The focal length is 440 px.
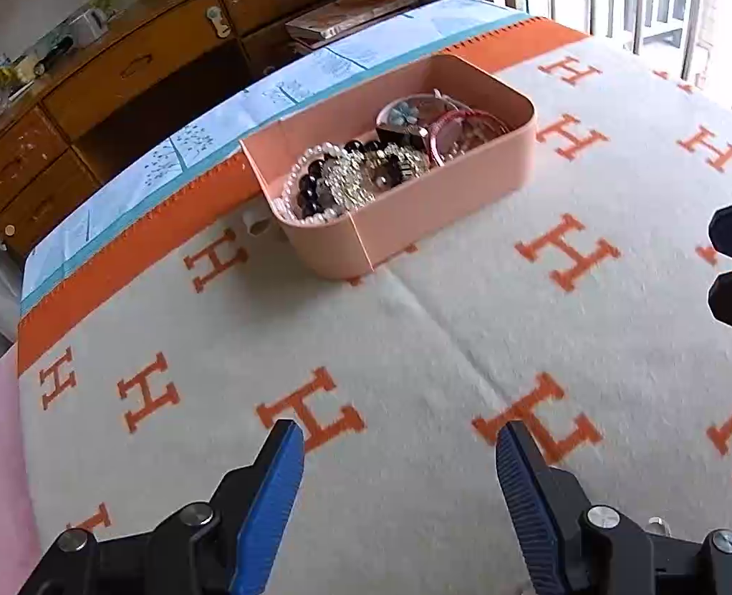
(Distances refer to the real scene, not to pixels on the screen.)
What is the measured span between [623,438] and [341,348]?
0.509ft

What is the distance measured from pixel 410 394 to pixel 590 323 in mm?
102

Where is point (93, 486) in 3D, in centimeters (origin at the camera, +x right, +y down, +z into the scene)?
(-18.6, 12.3, 23.5)

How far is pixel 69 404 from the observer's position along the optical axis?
0.278 metres

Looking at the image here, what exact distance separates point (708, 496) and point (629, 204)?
183 mm

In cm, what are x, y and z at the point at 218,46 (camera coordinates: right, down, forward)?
(-37.4, -62.7, 93.0)

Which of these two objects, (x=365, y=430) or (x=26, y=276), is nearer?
(x=365, y=430)

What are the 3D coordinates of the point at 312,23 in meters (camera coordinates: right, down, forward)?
(-0.121, -0.584, 0.804)

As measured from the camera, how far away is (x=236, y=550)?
0.067m

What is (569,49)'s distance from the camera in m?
0.359

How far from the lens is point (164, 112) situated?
3.973 feet

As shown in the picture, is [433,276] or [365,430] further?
[433,276]

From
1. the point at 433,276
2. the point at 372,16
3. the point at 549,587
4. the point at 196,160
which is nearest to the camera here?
the point at 549,587

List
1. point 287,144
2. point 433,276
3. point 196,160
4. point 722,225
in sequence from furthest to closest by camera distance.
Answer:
point 196,160, point 287,144, point 433,276, point 722,225

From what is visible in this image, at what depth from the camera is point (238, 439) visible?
22.8cm

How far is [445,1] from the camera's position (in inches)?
19.44

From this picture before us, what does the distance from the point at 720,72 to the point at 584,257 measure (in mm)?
1899

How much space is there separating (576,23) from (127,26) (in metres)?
1.033

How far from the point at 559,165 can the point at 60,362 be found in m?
0.418

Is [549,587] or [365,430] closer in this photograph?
[549,587]

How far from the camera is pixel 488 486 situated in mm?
182

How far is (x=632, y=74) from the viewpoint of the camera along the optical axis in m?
0.318

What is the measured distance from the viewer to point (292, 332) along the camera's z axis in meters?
0.256
